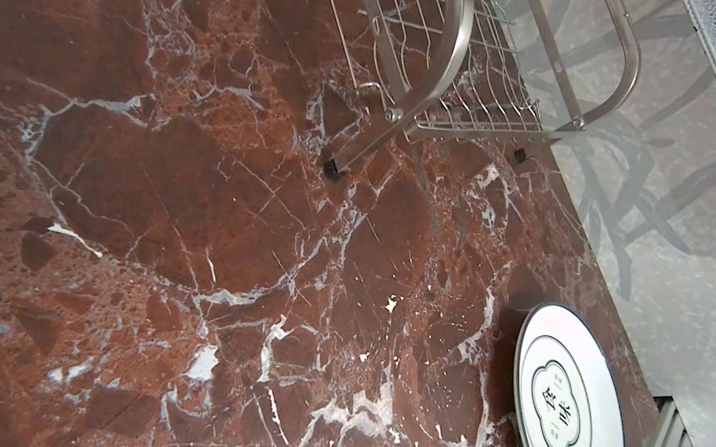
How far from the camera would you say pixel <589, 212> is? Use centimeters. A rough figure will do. 67
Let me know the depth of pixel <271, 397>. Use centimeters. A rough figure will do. 27
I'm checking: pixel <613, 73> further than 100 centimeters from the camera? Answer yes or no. no
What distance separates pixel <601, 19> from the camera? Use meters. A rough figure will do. 0.62
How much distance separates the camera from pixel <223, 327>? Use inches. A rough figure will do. 10
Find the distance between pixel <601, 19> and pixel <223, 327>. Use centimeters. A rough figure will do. 63
